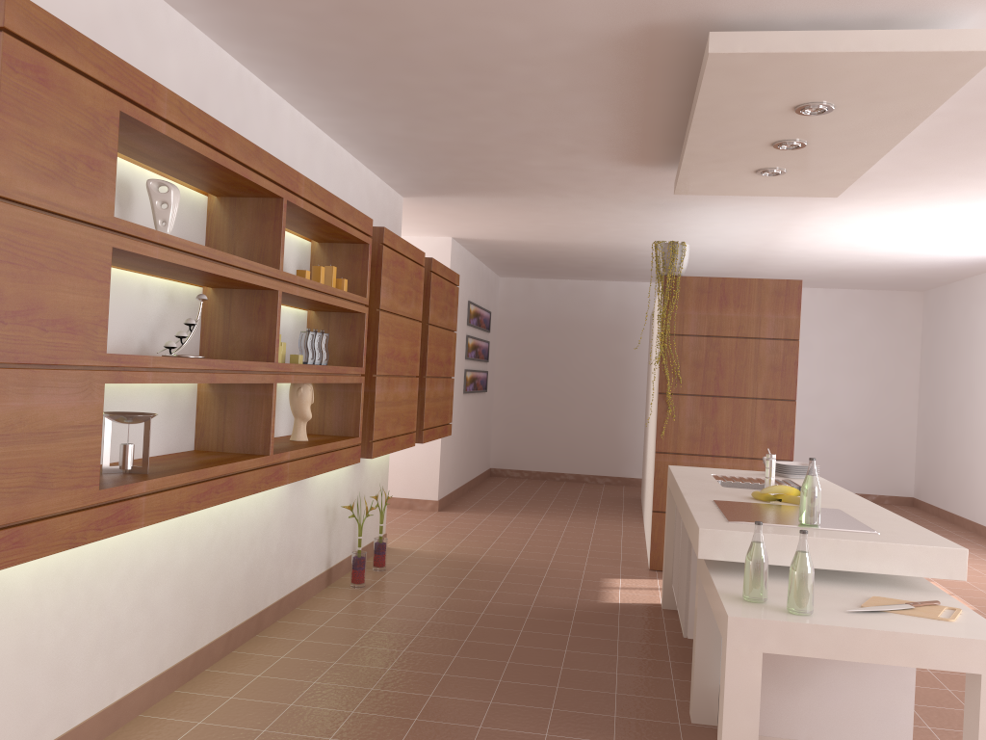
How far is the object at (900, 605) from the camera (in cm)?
247.3
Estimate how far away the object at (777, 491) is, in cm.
355.7
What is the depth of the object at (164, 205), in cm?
260.2
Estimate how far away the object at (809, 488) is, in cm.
296.6
